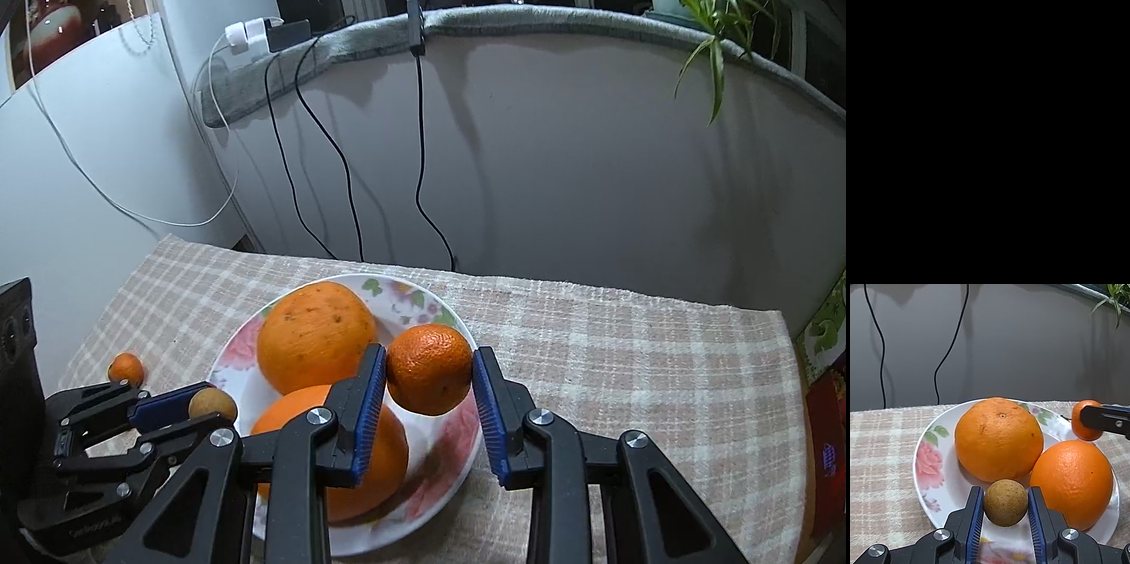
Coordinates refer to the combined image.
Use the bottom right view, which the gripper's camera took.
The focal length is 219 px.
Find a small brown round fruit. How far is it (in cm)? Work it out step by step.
Position in the image: (1005, 502)
Opposite edges: (1006, 479), (1006, 527)
Apparent size = 527 - 479 = 48 px
Physical size ≈ 2.5 cm
Depth = focal length · physical size / apparent size = 219 · 2.5 / 48 = 11.4 cm
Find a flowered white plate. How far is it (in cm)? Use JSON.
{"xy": [928, 463], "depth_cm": 15.9}
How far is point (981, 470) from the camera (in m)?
0.160
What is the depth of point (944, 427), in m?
0.190
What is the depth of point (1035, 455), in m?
0.165
